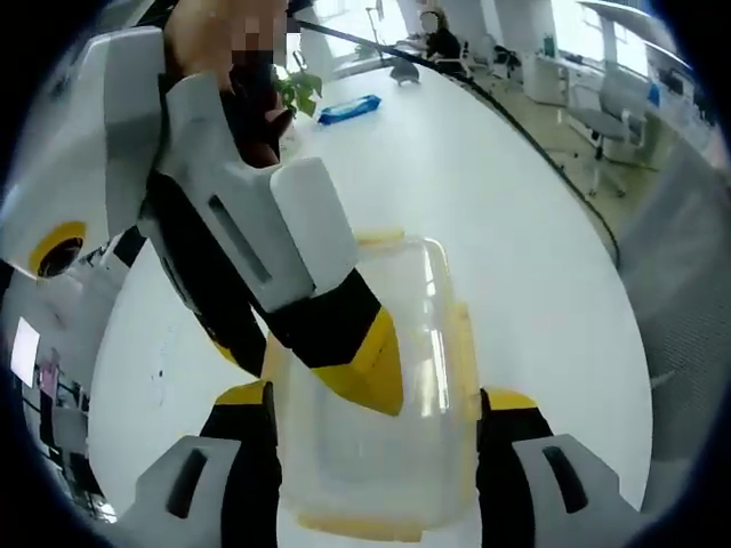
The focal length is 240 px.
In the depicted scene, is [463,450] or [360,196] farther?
[360,196]

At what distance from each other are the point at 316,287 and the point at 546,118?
123.78 inches

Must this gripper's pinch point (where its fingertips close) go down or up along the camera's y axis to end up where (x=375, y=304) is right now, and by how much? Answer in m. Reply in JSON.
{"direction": "up", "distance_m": 0.040}

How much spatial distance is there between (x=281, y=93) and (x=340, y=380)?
640 mm

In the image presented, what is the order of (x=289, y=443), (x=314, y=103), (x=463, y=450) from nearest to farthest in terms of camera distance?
(x=463, y=450) < (x=289, y=443) < (x=314, y=103)

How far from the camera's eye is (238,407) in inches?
2.83

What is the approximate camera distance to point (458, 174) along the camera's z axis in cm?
30.0

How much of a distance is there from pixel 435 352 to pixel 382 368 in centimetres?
11.7

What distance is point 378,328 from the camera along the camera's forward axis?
0.078 m

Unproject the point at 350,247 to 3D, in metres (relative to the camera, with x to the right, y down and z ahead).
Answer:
(-0.006, -0.007, 0.062)

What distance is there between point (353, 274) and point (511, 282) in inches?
7.07

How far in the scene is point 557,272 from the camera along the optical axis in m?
0.184

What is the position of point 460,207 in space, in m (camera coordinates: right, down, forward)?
(0.103, -0.078, 0.263)

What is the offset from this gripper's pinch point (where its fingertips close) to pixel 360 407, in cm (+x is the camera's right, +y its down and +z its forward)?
(-0.7, 5.4, 4.5)

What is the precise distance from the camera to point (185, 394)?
20.7 centimetres

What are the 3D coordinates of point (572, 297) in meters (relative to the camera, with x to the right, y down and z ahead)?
(0.184, 0.022, 0.165)

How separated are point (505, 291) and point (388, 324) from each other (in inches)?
6.14

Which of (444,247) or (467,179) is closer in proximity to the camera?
(444,247)

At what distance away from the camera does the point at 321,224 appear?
0.054 m

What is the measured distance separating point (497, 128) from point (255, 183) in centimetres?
49.2

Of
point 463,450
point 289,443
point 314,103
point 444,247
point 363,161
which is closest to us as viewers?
point 463,450

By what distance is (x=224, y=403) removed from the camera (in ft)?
0.235

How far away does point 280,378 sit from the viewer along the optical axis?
0.198 m

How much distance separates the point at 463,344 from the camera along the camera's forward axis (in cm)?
17.7

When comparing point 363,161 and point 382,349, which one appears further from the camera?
point 363,161

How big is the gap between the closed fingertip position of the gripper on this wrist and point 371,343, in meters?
0.058

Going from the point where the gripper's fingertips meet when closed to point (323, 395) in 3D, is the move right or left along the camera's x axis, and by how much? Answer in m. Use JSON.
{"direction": "left", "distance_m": 0.038}
